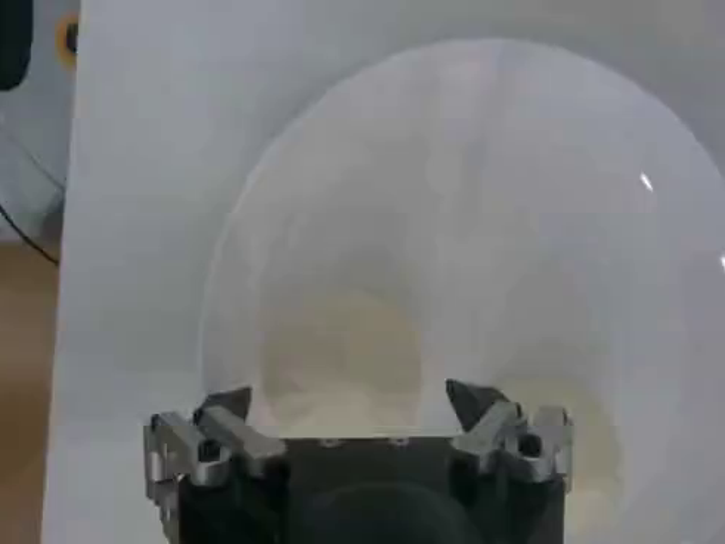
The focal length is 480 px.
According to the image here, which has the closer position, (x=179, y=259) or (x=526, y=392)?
(x=179, y=259)

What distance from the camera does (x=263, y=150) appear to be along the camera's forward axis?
0.818ft

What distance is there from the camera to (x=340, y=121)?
0.779 feet

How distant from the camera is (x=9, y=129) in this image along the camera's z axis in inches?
26.32

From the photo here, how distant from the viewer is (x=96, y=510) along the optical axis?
0.23 meters

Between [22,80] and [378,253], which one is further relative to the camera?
[22,80]

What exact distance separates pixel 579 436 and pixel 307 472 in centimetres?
21.1

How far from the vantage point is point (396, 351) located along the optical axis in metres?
0.26

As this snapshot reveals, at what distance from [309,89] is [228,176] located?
64 mm

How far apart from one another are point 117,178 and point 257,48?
0.325 feet

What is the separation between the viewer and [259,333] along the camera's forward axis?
23.7cm

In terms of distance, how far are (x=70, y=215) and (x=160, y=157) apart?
0.172 feet

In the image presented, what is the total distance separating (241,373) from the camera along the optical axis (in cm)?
23.3

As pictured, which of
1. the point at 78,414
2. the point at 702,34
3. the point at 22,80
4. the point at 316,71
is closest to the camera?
the point at 78,414

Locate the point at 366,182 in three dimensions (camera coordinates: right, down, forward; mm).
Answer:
(2, -46, 250)

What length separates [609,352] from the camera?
11.15 inches

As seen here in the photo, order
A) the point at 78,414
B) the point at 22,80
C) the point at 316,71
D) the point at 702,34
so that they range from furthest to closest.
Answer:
1. the point at 22,80
2. the point at 702,34
3. the point at 316,71
4. the point at 78,414

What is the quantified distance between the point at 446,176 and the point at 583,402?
0.15 meters

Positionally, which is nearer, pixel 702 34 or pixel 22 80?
pixel 702 34

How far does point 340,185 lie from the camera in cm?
24.5

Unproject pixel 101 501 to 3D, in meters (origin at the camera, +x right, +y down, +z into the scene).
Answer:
(-0.130, 0.114, 0.228)

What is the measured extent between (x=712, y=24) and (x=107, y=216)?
14.61 inches

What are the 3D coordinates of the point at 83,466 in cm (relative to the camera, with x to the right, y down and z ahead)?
(-13.9, 9.6, 22.7)
